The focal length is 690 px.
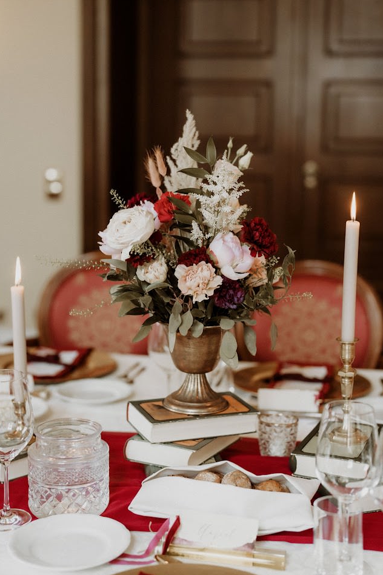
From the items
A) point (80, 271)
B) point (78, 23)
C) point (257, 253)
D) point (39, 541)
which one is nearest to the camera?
point (39, 541)

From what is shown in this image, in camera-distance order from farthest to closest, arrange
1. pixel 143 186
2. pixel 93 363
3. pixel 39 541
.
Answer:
pixel 143 186, pixel 93 363, pixel 39 541

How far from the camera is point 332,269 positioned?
2.17m

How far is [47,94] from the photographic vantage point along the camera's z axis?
10.6ft

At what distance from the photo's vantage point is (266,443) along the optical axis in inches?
48.3

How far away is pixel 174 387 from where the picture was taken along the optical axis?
1.42 metres

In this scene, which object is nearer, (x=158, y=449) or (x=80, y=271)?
(x=158, y=449)

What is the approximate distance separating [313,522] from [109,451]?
429mm

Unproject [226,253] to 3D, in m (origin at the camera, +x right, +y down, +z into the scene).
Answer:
(0.05, -0.05, 1.07)

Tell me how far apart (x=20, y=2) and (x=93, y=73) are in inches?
17.6

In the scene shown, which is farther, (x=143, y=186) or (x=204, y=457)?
(x=143, y=186)

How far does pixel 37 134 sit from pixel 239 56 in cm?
121

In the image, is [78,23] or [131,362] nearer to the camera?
[131,362]

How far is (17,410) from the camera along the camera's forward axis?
989 mm

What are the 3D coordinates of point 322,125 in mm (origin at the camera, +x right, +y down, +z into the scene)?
(712, -880, 3760)

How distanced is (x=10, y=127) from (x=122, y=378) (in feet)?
6.32

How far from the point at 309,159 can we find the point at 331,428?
3.13m

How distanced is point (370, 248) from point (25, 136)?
1.91m

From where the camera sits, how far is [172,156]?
118cm

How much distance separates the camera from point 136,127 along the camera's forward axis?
388cm

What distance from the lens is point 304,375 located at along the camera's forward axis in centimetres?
163

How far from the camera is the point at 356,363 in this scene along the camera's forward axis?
209 cm

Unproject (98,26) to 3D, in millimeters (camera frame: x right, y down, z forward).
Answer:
(-430, -1206, 3202)
